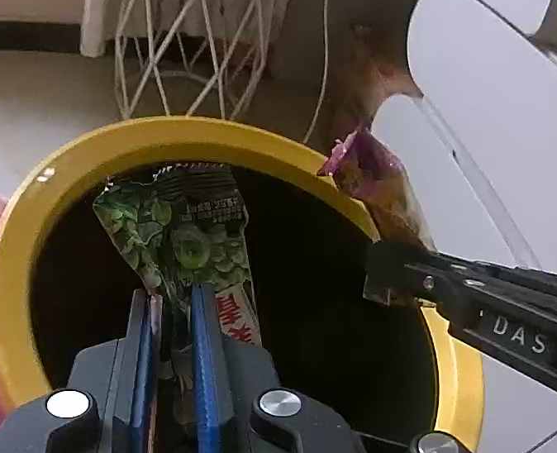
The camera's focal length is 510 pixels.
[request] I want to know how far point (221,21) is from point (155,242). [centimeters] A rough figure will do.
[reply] approximately 109 cm
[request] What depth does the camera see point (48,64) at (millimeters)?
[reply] approximately 1313 mm
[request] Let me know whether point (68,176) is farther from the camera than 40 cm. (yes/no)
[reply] no
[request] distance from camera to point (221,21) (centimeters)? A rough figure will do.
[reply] approximately 110 cm
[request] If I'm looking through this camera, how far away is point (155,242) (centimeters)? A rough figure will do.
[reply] approximately 13 cm
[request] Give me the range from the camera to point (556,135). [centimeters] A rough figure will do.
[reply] approximately 48 cm
